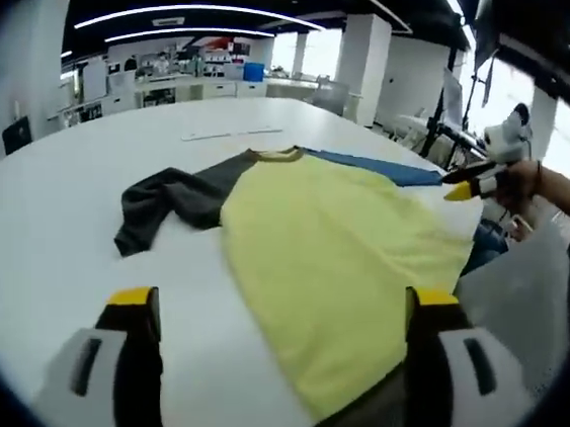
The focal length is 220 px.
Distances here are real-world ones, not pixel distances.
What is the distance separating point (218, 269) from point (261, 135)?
451mm

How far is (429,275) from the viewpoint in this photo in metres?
0.229

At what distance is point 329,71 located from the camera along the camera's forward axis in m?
4.352

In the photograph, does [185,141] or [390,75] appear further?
[390,75]

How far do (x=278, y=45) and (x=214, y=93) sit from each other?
510.4 centimetres

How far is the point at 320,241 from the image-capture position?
0.857 ft

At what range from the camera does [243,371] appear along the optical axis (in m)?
0.133

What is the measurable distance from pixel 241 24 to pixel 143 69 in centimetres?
319.0

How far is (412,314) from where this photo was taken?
0.079 metres

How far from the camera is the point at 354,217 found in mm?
310

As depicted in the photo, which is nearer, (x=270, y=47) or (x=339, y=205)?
(x=339, y=205)

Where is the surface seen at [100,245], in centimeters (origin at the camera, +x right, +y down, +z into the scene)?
(-23.2, 4.5, 19.4)

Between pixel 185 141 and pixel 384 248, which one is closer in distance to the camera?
pixel 384 248

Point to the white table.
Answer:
[51, 217]

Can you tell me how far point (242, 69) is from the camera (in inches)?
90.58

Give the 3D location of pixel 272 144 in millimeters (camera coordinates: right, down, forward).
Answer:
(-30, -174, 517)

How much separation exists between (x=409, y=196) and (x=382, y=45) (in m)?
4.646

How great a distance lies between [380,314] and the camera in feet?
0.610
